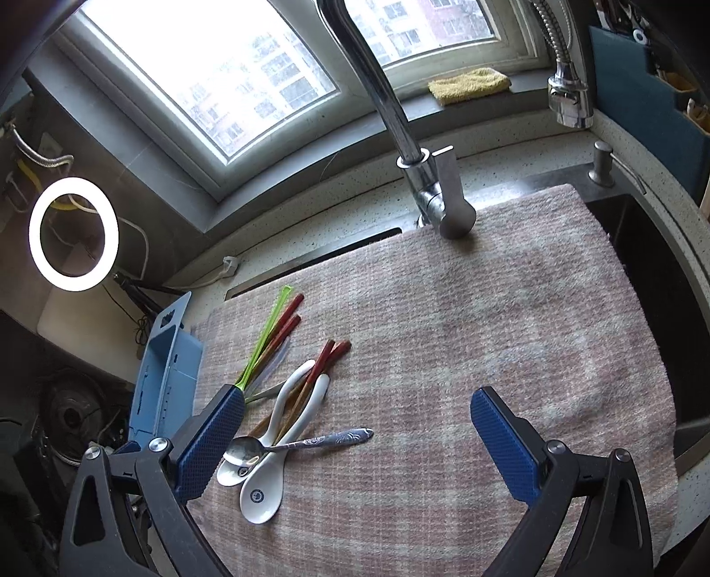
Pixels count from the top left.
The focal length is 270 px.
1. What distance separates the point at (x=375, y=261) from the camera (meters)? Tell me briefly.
0.294 m.
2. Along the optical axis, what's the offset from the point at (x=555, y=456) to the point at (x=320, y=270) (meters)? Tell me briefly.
Just about 0.276 m.
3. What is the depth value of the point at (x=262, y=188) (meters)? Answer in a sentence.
It's about 0.448 m away.
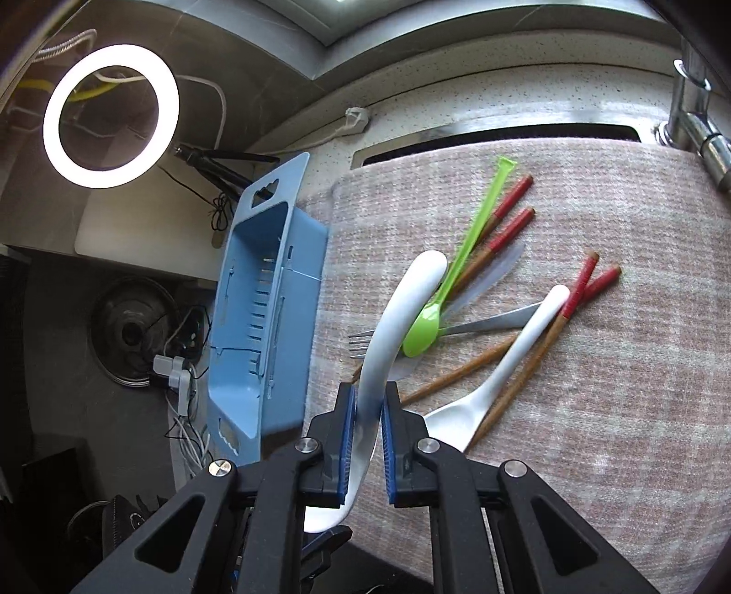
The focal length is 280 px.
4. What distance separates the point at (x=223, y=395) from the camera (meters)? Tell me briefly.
0.368 m.
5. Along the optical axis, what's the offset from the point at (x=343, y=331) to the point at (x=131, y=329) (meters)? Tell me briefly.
Just about 0.271 m.
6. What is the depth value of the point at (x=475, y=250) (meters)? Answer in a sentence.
It's about 0.197 m away.
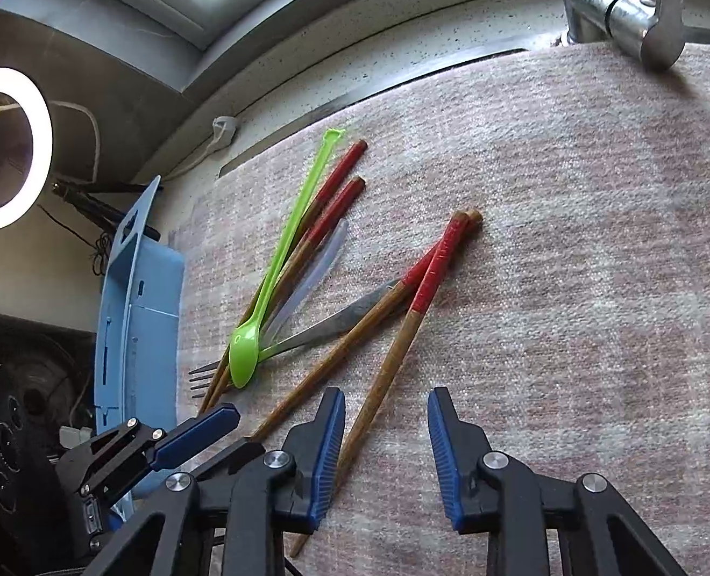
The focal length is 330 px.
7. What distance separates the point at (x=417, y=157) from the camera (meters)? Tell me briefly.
0.168 m.
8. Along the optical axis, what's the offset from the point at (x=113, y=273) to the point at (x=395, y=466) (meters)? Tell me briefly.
Just about -0.224 m.
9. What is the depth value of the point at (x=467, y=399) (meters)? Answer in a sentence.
It's about 0.126 m away.
